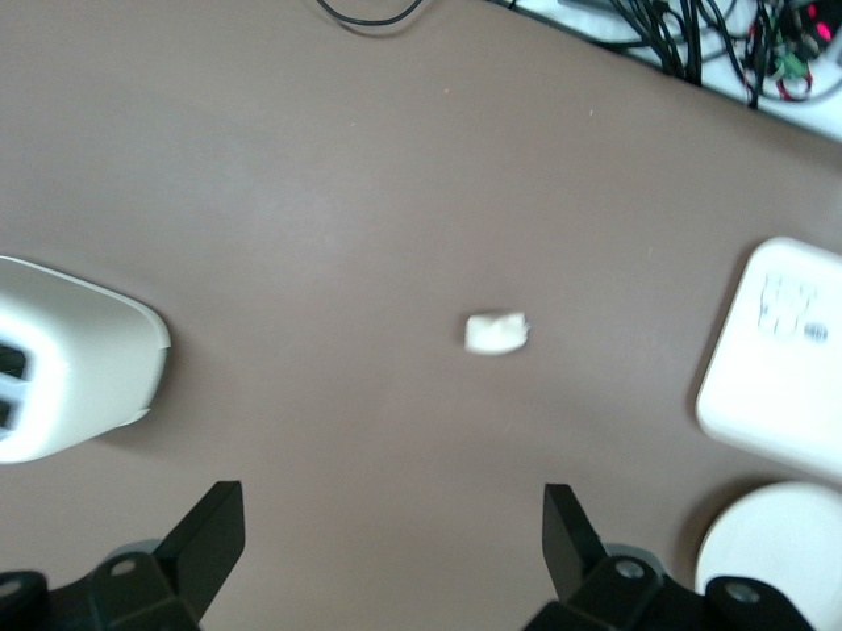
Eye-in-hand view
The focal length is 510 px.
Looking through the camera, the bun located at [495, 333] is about 52 cm away.
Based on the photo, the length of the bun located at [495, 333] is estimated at 7 cm.
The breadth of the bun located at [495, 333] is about 4 cm.
